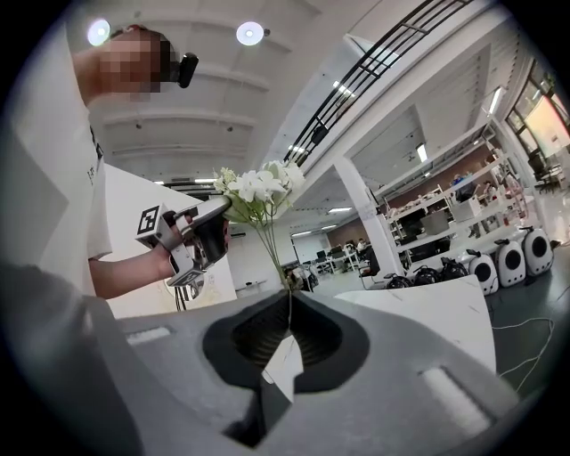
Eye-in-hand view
How far off is the flowers at (259, 185) from whoever took this picture? Report lengths in cm.
19 centimetres
Please compute the straight-line distance between pixel (271, 118) and the flowers at (259, 185). Report lengths in cm.
503 centimetres
distance from camera to pixel (298, 242)? Report lengths in cm.
548 centimetres
